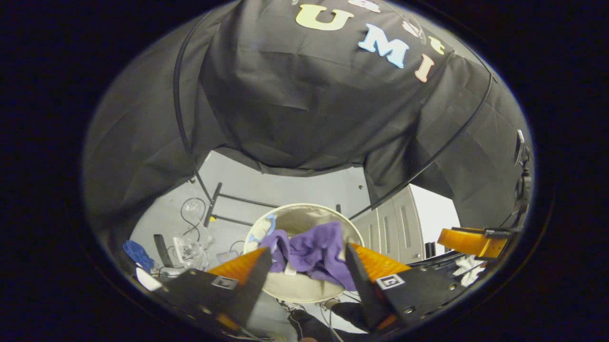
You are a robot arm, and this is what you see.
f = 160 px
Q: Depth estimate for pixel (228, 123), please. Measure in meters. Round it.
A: 0.85 meters
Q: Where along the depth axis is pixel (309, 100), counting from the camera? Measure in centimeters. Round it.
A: 74 centimeters
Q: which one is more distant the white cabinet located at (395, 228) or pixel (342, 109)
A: Pixel (342, 109)
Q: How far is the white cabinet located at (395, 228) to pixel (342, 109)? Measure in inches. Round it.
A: 31 inches
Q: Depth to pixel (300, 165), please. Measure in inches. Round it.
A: 44 inches
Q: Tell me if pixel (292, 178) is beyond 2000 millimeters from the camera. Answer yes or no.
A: No
